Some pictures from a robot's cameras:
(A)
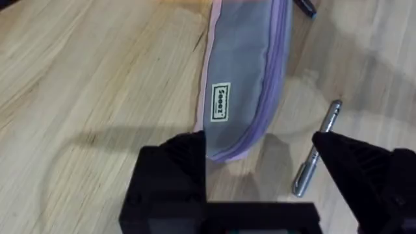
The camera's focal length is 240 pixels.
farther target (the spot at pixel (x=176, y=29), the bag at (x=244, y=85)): The spot at pixel (x=176, y=29)
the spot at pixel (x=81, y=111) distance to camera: 26.7 centimetres
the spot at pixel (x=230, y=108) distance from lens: 21.8 centimetres
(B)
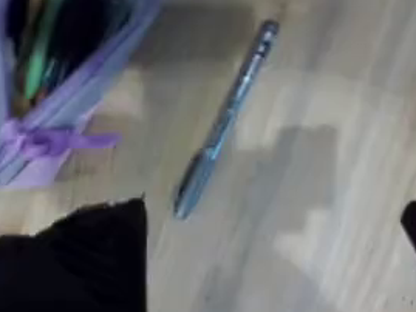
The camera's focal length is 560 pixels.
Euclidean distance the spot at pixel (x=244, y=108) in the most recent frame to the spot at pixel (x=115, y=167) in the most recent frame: 9.7 centimetres
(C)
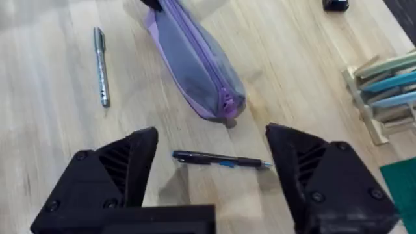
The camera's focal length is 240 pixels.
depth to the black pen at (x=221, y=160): 34.1 centimetres
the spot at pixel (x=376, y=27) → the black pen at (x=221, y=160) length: 36.3 centimetres
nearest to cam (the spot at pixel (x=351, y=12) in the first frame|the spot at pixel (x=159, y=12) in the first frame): The spot at pixel (x=159, y=12) in the first frame
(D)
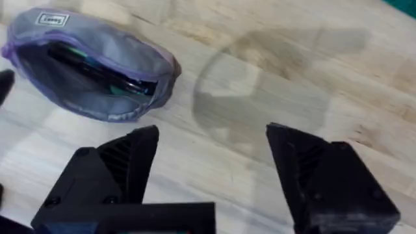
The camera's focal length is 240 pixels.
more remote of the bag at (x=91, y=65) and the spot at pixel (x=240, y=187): The spot at pixel (x=240, y=187)
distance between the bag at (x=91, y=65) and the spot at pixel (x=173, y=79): 11.3 centimetres
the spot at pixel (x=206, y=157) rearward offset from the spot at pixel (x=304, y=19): 6.5 centimetres
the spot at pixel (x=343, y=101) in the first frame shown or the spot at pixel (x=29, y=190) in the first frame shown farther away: The spot at pixel (x=343, y=101) in the first frame shown
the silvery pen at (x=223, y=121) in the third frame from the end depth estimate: 38.2 centimetres
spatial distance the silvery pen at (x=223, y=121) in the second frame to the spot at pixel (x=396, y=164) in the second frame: 12.8 centimetres
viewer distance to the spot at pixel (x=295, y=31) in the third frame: 41.5 centimetres
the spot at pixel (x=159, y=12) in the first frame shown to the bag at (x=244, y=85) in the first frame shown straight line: 16.8 centimetres
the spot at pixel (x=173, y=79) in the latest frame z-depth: 36.3 centimetres
